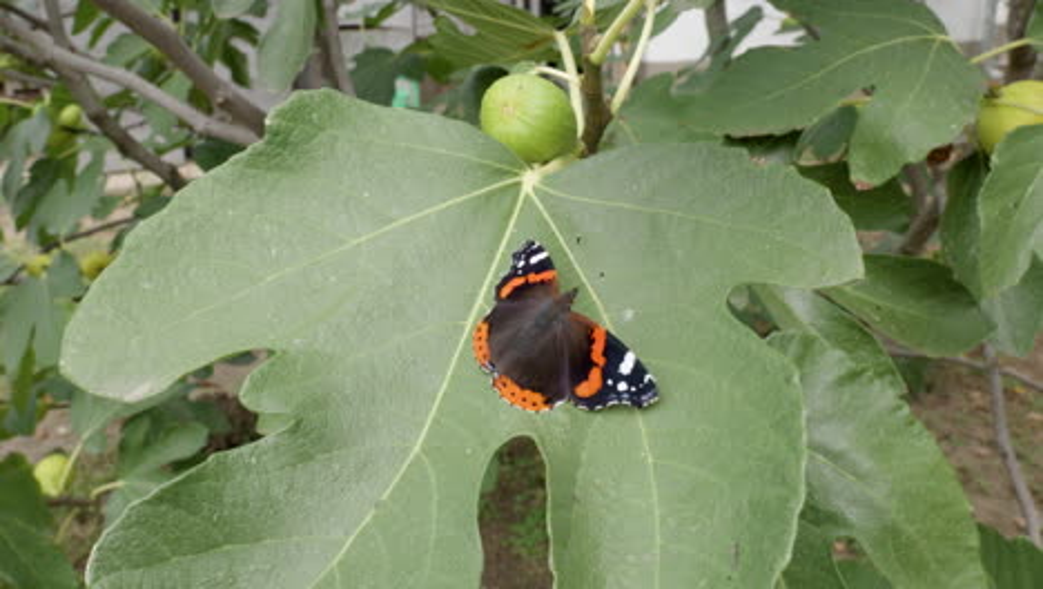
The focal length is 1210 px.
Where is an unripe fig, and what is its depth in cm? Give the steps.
Location: (529, 117)
Opposite edges: (486, 90), (573, 146)
Span in the image = sqrt((573 - 486)**2 + (146 - 90)**2) = 103 px
True span ~ 3.2 cm
Distance = focal length * true span / span in the image = 1210 * 3.2 / 103 = 37.6 cm
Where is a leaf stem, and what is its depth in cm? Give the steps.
Location: (571, 81)
Opposite edges: (560, 32), (582, 134)
Span in the image = sqrt((582 - 560)**2 + (134 - 32)**2) = 104 px
True span ~ 3.5 cm
Distance = focal length * true span / span in the image = 1210 * 3.5 / 104 = 40.7 cm
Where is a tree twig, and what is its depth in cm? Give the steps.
Location: (1010, 447)
Opposite edges: (983, 346), (1037, 545)
Span in the image = sqrt((1037 - 983)**2 + (545 - 346)**2) = 206 px
True span ~ 10.7 cm
Distance = focal length * true span / span in the image = 1210 * 10.7 / 206 = 62.8 cm
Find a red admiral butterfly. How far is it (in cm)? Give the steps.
Location: (553, 344)
Opposite edges: (495, 295), (640, 407)
Span in the image = sqrt((640 - 495)**2 + (407 - 295)**2) = 183 px
True span ~ 5.0 cm
Distance = focal length * true span / span in the image = 1210 * 5.0 / 183 = 33.1 cm
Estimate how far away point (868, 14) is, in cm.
47.0
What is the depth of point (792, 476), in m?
0.305
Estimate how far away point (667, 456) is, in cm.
31.5
